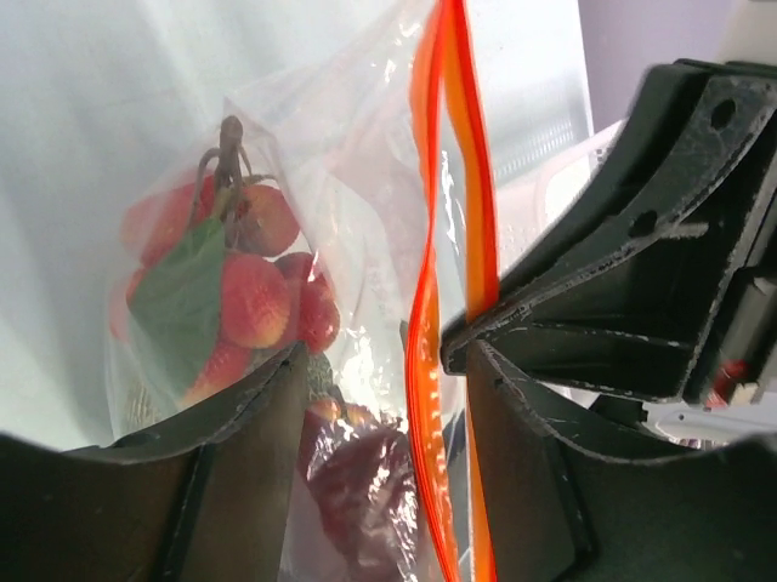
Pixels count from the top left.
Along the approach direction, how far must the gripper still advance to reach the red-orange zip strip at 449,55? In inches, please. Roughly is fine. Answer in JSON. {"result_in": 3}
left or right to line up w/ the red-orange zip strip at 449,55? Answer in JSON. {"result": "right"}
